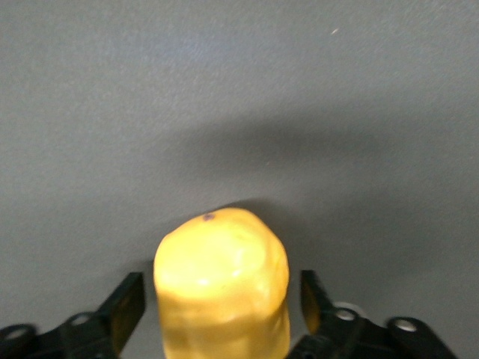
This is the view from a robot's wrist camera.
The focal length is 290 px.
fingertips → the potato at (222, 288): 2.5 inches
